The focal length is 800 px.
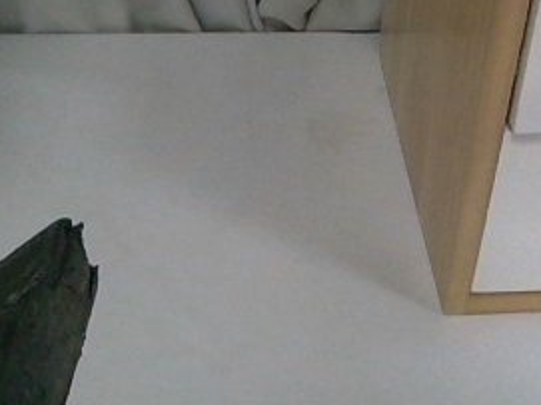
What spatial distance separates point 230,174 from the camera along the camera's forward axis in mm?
489

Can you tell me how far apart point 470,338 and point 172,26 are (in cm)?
34.4

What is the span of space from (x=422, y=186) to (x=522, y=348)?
0.343 feet

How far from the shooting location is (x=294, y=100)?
55.2cm

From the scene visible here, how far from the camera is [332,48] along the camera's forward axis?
0.607 meters

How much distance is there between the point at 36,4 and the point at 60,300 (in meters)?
0.540

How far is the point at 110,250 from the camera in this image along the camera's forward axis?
0.438 m

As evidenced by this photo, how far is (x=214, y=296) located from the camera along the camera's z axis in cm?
41.3

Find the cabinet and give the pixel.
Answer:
(456, 12)

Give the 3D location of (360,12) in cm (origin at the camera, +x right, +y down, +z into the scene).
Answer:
(6.9, -14.5, 59.4)

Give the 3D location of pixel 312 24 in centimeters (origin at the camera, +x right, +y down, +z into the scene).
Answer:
(3.3, -13.8, 60.9)

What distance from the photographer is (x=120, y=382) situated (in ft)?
1.229

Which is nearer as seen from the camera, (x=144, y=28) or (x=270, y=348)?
(x=270, y=348)

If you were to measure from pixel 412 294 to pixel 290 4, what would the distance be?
26.3 cm

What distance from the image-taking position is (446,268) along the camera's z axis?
388mm

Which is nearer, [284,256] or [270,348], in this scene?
[270,348]

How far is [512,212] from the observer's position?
0.352 meters

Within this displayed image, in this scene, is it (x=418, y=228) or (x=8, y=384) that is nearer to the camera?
(x=8, y=384)
